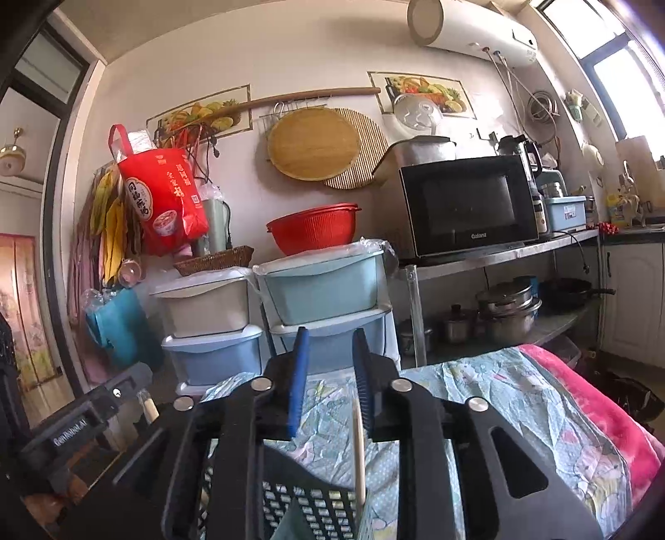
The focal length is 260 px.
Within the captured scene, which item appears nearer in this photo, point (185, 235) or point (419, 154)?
point (419, 154)

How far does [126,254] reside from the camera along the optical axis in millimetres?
886

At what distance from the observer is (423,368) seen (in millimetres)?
521

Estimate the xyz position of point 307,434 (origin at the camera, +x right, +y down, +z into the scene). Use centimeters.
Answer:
(-3.7, 26.8, 36.3)

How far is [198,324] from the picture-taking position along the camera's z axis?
2.185 ft

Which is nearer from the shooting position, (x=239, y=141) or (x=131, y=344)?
(x=131, y=344)

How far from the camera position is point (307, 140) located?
94.0cm

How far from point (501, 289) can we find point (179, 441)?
1.054 m

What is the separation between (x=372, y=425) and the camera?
6.9 centimetres

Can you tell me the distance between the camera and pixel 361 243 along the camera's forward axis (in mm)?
636

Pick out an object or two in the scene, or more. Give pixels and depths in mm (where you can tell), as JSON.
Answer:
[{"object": "microwave", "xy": [470, 204], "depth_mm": 607}, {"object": "pink blanket", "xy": [590, 399]}]

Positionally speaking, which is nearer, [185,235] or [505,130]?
[185,235]

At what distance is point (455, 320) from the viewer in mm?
893

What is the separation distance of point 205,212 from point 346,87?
0.869 m

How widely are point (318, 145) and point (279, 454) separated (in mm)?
1024

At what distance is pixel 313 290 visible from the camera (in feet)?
2.116

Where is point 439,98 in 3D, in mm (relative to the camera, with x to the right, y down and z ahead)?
(582, -931, 1030)

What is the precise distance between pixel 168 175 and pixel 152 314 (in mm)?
603
